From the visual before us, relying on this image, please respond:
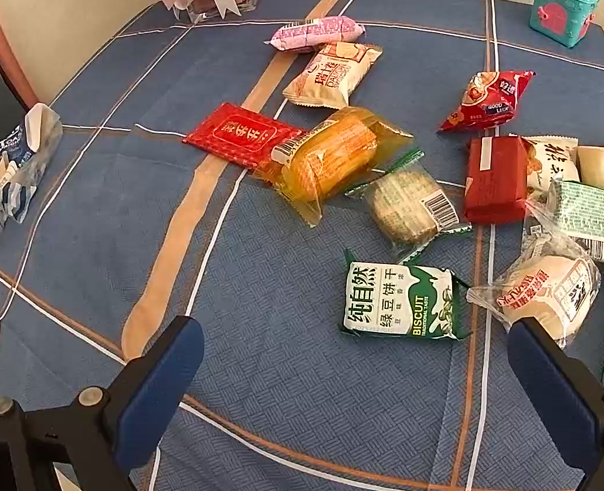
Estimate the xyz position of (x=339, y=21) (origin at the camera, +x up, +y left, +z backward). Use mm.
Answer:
(225, -31, -314)

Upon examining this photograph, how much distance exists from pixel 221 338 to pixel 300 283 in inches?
2.55

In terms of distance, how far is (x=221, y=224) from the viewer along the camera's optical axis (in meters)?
0.272

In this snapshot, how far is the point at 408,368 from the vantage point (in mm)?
199

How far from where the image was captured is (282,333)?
8.85 inches

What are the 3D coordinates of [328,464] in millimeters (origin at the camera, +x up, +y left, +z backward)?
(-126, -10, -180)

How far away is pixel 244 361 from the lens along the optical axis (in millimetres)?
220

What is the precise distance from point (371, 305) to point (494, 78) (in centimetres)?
20.5

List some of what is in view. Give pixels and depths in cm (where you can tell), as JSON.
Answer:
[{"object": "red block", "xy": [494, 179], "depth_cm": 21.4}, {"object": "green biscuit pack", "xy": [397, 302], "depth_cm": 19.4}, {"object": "yellow pack", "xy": [335, 160], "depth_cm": 23.7}, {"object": "crumpled blue-white wrapper", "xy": [12, 178]}, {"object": "red chip bag", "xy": [490, 100], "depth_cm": 23.0}, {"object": "clear-wrapped bun", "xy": [549, 292]}]

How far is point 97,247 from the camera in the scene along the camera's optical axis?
287 mm

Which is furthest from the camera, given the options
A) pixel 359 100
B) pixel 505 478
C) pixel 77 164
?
pixel 77 164

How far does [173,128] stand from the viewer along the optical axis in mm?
340

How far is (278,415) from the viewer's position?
0.657 feet

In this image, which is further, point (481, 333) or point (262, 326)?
point (262, 326)

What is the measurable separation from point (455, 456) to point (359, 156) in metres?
0.205

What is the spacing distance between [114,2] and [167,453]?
834 millimetres

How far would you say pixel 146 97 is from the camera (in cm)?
38.3

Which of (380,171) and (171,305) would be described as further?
(380,171)
